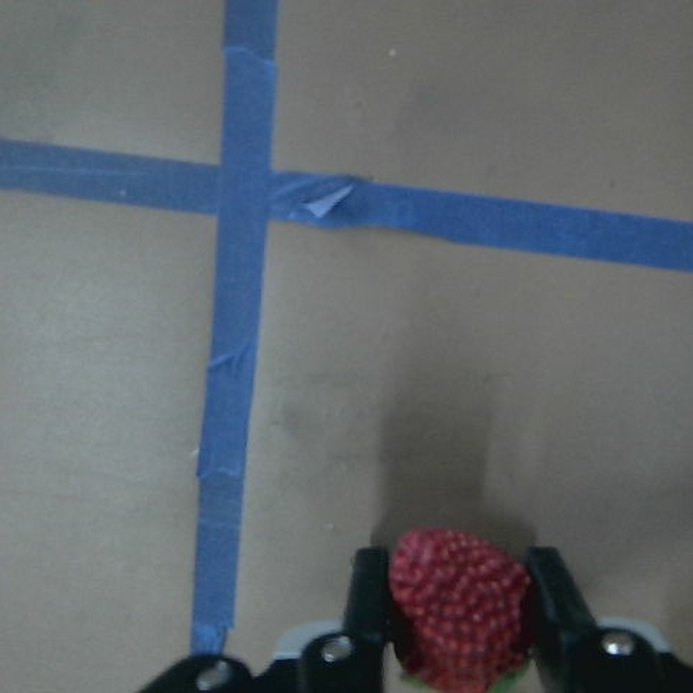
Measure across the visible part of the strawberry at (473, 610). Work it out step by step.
Real span ≈ 2.5 cm
Opposite edges: (399, 610), (524, 610)
Span in the image = 524 - 399 = 125 px
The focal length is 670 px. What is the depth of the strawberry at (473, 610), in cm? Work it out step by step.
Depth = focal length · real span / span in the image = 670 · 2.5 / 125 = 13.4 cm
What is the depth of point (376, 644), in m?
0.117
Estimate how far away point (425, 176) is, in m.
0.135
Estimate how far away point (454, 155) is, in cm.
13.3
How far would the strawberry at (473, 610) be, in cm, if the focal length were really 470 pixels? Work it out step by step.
Depth = focal length · real span / span in the image = 470 · 2.5 / 125 = 9.4 cm
